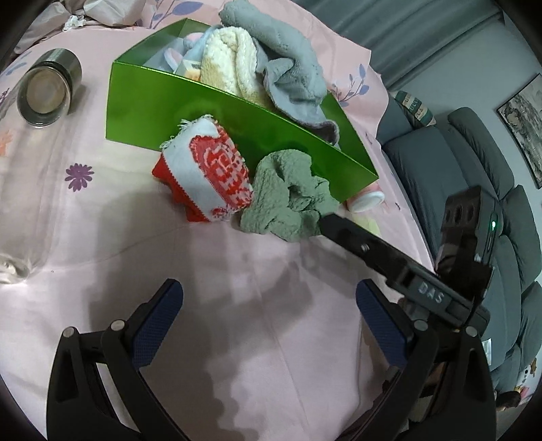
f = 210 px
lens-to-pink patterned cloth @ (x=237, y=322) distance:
12.3 centimeters
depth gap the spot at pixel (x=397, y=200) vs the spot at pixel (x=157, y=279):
39.4 centimeters
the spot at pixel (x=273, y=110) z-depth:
16.0 centimeters
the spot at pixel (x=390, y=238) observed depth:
33.7 centimeters
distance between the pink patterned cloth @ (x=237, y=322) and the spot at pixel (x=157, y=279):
5.8 centimeters
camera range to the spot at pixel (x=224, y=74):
14.2 centimeters
